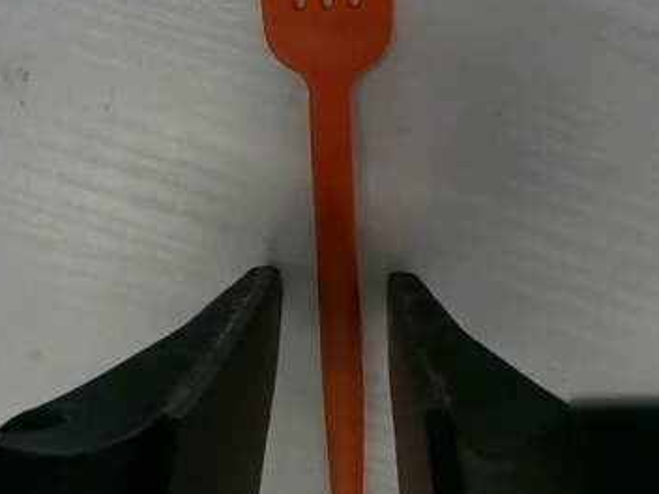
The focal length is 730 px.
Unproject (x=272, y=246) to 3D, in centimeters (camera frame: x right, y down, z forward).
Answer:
(-1.1, 0.0, 14.8)

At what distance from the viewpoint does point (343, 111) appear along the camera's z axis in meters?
0.13

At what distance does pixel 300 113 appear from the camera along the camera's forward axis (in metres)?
0.14

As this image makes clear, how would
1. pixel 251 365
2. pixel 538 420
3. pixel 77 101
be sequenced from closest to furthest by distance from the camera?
pixel 538 420 < pixel 251 365 < pixel 77 101

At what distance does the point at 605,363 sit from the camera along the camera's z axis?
156mm

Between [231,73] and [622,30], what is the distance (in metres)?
0.07

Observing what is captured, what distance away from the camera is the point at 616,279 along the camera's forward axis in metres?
0.15

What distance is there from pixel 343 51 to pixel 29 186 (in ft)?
0.23

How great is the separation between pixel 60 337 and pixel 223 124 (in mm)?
62

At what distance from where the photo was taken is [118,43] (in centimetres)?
13.2

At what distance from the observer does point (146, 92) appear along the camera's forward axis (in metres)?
0.14

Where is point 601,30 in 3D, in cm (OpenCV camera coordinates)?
(4.8, -3.8, 12.5)

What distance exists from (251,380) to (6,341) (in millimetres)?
77

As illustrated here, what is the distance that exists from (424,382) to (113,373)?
3.9cm

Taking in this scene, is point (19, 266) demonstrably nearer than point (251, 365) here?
No

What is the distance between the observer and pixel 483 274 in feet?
0.49

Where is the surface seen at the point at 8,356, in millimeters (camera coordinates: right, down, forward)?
(-71, 24, 165)

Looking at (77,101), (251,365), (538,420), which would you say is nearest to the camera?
(538,420)

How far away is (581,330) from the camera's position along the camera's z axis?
0.501 feet

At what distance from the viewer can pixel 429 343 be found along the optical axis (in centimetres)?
10.2

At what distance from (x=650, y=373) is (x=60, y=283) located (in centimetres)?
12.7

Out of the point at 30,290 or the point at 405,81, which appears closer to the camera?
the point at 405,81

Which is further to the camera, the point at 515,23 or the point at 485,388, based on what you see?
the point at 515,23
